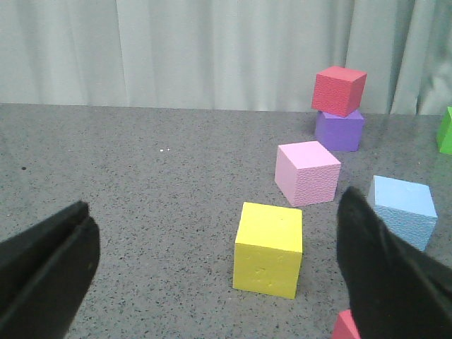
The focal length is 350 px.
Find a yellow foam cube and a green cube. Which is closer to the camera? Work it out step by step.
Yellow foam cube: pixel (269, 240), depth: about 31.4 cm
Green cube: pixel (441, 138), depth: about 59.5 cm
Depths: 31.4 < 59.5
Closer to the camera: yellow foam cube
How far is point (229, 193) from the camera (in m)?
0.477
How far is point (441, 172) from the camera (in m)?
0.534
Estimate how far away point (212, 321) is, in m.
0.311
